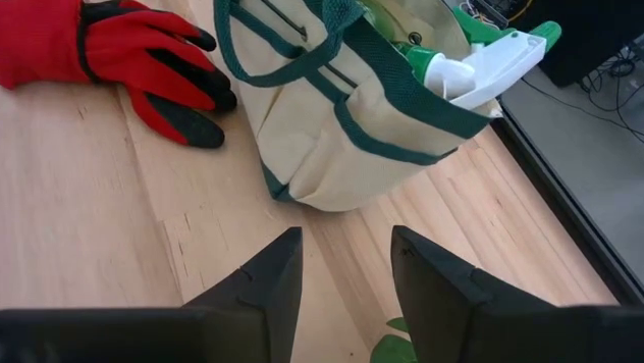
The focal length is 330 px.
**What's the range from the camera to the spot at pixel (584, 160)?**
181.0 centimetres.

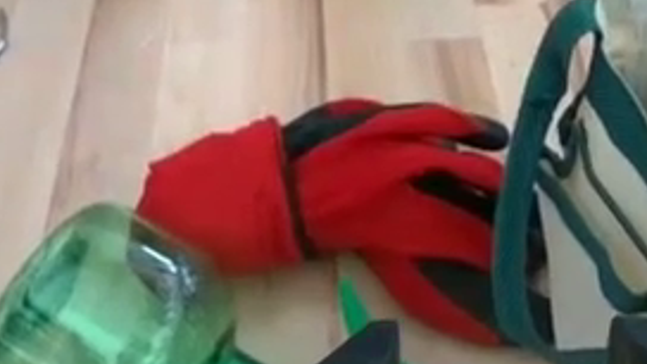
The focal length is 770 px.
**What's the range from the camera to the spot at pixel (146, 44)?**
46.9 centimetres.

